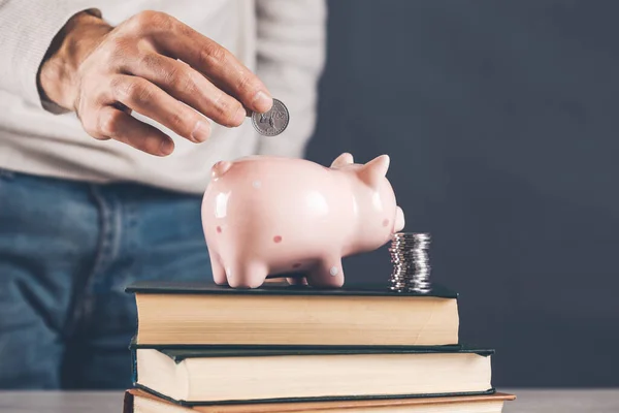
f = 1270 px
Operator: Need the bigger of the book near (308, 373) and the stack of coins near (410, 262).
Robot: The book
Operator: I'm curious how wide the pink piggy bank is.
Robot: Around 74 mm
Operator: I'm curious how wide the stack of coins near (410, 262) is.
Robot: Around 22 mm
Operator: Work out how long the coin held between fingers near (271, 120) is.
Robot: Around 23 mm
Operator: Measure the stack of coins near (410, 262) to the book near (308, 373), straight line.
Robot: Around 99 mm
